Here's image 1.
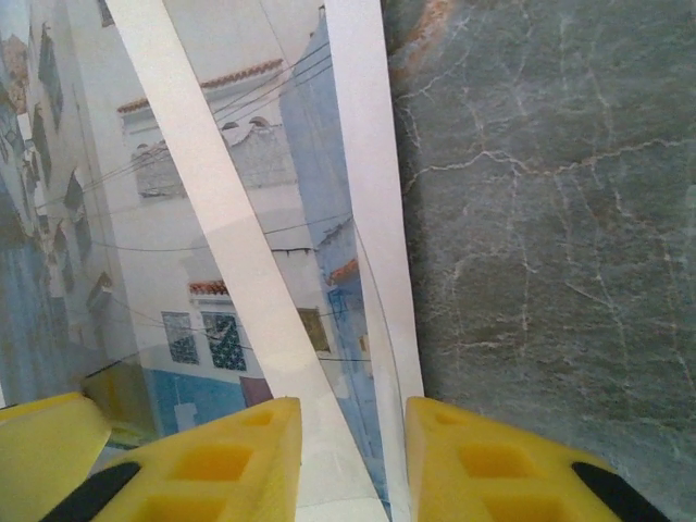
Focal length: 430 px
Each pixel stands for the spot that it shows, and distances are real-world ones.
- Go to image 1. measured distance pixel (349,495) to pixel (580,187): 4.3 inches.
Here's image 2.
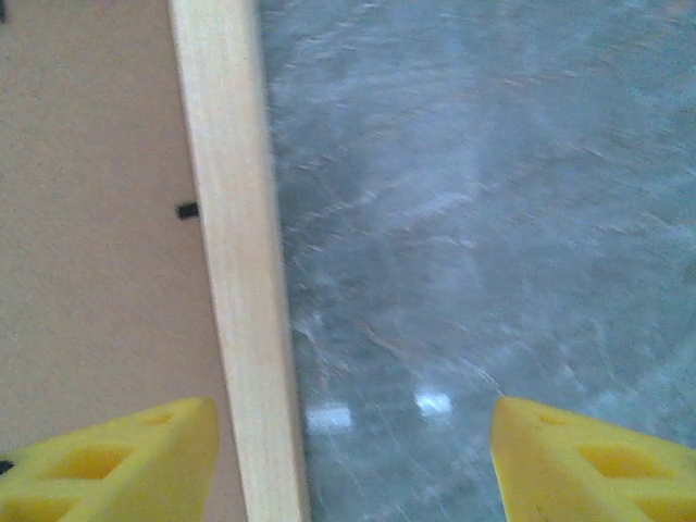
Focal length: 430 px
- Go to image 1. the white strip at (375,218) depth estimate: 4.4 inches.
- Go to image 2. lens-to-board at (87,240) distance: 5.6 inches.
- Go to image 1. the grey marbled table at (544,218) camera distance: 3.7 inches.
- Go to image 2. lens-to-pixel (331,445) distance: 6.6 inches.
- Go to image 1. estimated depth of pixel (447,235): 4.2 inches.
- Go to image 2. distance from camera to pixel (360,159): 5.6 inches.
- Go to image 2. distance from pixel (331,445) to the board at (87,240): 4.6 inches.
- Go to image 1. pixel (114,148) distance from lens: 6.5 inches.
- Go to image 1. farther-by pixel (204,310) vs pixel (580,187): 2.5 inches.
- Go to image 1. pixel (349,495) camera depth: 5.2 inches.
